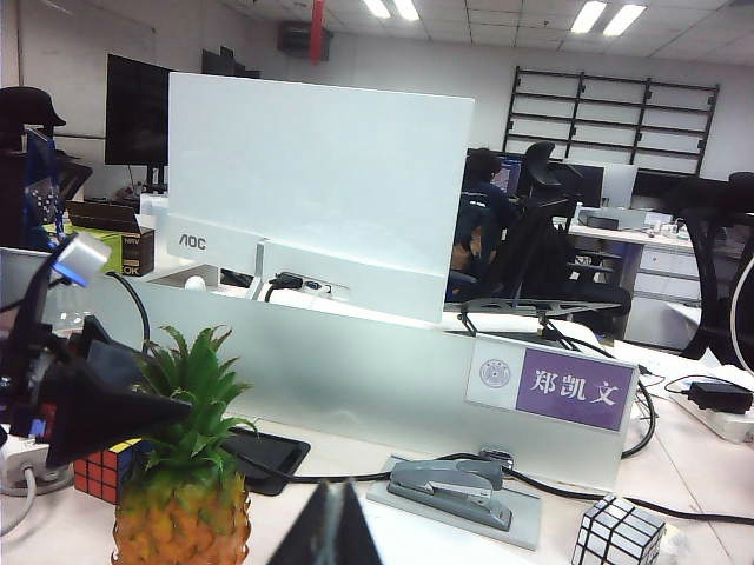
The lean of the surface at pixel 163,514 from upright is 21 degrees.
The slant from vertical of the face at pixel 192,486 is 46 degrees.
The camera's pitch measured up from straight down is 75 degrees.
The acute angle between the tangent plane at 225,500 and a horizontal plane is 64 degrees.
